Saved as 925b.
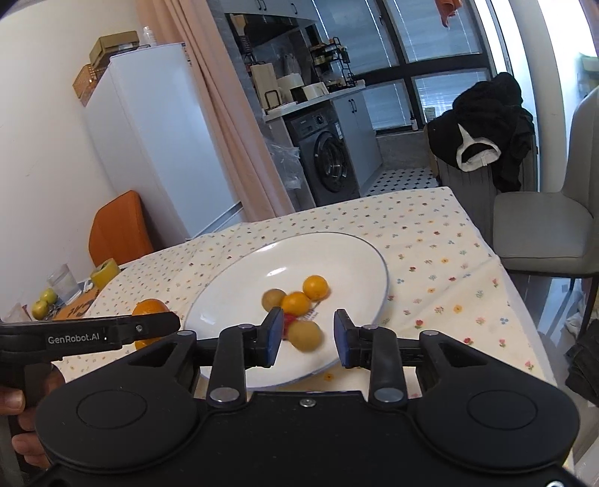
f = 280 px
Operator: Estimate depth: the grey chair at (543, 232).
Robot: 633 mm
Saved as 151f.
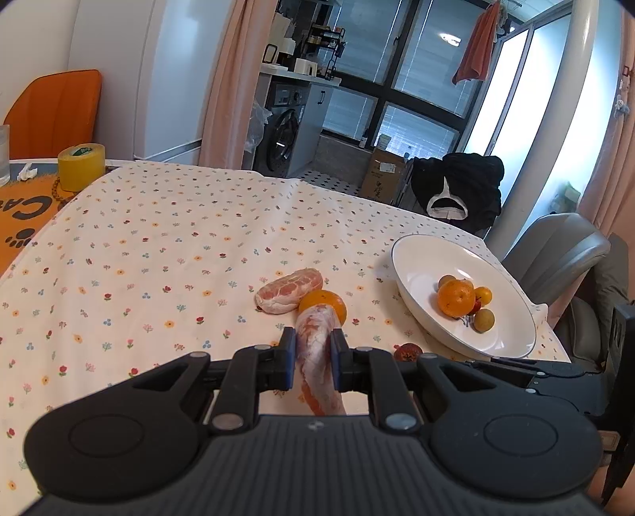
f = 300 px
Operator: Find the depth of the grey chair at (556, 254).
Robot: 875 mm
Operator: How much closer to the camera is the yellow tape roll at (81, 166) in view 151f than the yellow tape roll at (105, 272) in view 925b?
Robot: 231 mm
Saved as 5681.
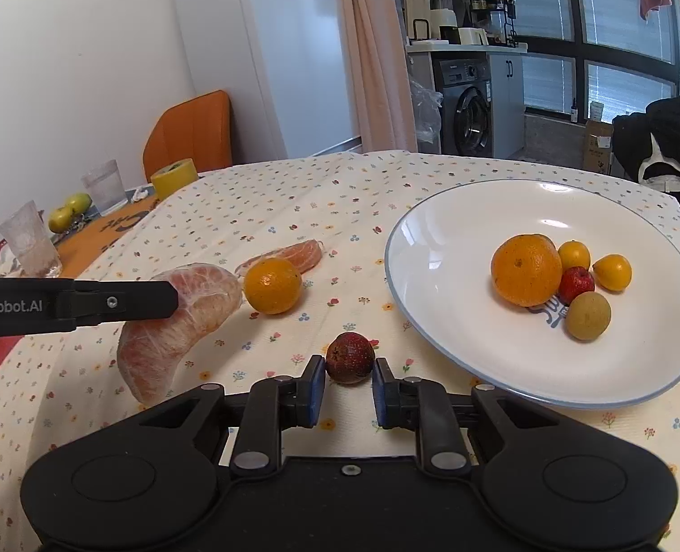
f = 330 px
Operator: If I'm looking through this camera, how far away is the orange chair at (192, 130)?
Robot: 1014 mm
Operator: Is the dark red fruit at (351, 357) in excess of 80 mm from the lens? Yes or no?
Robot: Yes
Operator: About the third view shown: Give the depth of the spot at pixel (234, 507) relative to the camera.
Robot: 43 mm
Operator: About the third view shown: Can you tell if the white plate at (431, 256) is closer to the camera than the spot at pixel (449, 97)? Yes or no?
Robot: Yes
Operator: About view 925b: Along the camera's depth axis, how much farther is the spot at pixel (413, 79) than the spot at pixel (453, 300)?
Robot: 1886 mm
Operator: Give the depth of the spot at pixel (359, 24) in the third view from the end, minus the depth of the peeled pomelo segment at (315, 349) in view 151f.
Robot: 1863 mm
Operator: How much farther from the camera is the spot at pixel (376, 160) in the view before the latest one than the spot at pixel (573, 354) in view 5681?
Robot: 2197 mm
